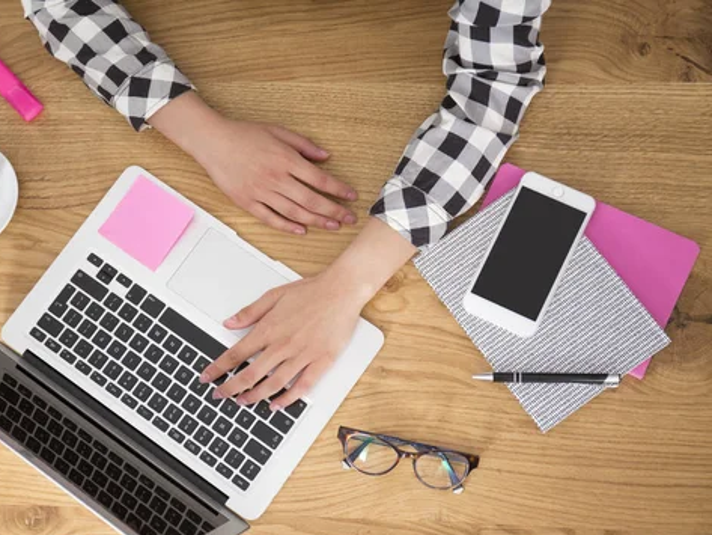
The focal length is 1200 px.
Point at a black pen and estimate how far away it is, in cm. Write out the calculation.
Position in the image: (553, 377)
Endpoints: (474, 376), (620, 379)
Apparent span = √((620 − 474)² + (379 − 376)²) = 146 px
Physical span ≈ 14.4 cm
Depth = focal length × physical span / apparent span = 1200 × 14.4 / 146 = 118.4 cm
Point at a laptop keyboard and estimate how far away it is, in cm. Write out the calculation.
Position in the image: (160, 371)
Endpoints: (63, 290), (268, 458)
Apparent span = √((268 − 63)² + (458 − 290)²) = 265 px
Physical span ≈ 27.2 cm
Depth = focal length × physical span / apparent span = 1200 × 27.2 / 265 = 123.2 cm
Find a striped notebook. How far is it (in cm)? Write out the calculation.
Position in the image: (565, 329)
Endpoints: (426, 247), (631, 368)
Apparent span = √((631 − 426)² + (368 − 247)²) = 238 px
Physical span ≈ 23.8 cm
Depth = focal length × physical span / apparent span = 1200 × 23.8 / 238 = 120.0 cm
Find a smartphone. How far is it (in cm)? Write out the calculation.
Position in the image: (529, 255)
Endpoints: (495, 324), (563, 186)
Apparent span = √((563 − 495)² + (324 − 186)²) = 154 px
Physical span ≈ 15.4 cm
Depth = focal length × physical span / apparent span = 1200 × 15.4 / 154 = 120.0 cm
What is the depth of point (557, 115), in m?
1.24
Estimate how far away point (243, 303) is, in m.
1.24
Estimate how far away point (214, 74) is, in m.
1.28
